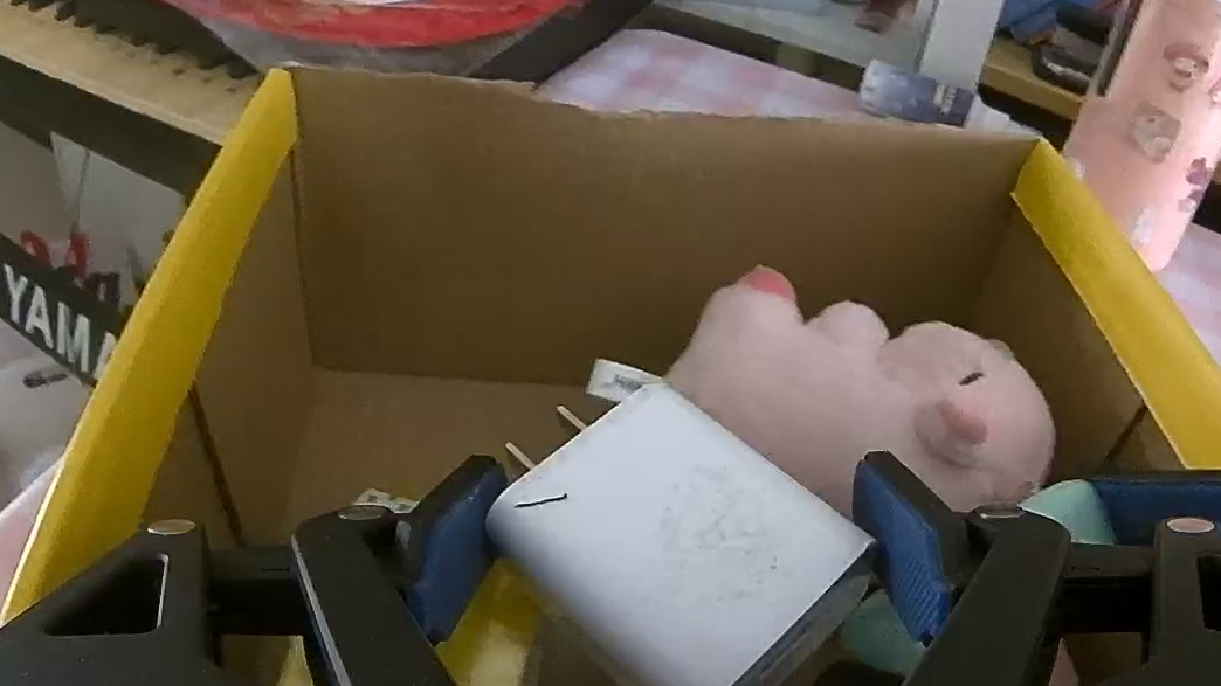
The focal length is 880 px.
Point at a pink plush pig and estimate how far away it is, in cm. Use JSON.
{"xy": [890, 390], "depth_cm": 21.8}
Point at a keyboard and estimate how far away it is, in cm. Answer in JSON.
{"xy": [2, 18], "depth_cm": 45.8}
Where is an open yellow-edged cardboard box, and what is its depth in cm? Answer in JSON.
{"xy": [565, 201], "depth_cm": 25.5}
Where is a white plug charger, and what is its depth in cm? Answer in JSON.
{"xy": [683, 544], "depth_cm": 12.6}
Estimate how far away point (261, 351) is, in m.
0.211
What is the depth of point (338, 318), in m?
0.270
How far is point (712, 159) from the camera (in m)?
0.254
